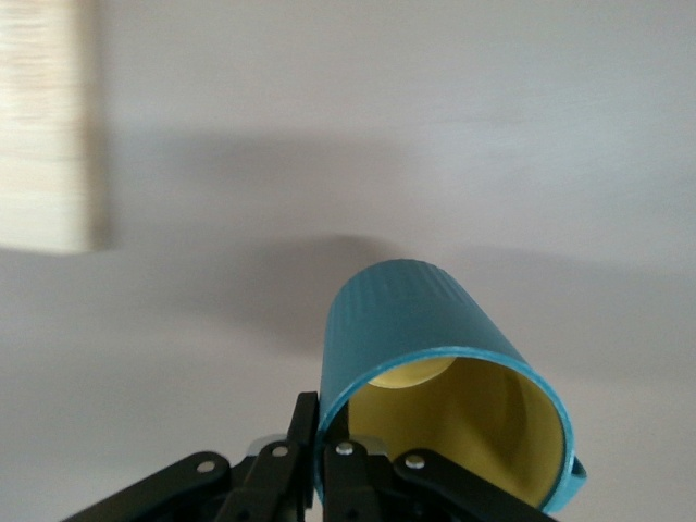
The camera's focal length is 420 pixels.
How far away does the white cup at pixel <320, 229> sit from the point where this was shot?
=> no white cup visible
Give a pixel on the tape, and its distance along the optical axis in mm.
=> not in the image
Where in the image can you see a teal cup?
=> <419, 321>
